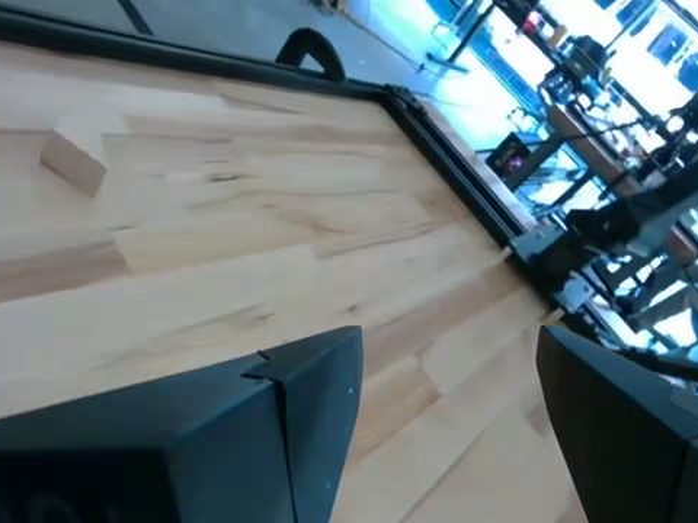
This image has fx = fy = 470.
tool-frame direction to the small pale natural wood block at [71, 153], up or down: up
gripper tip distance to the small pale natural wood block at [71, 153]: 31.0 cm
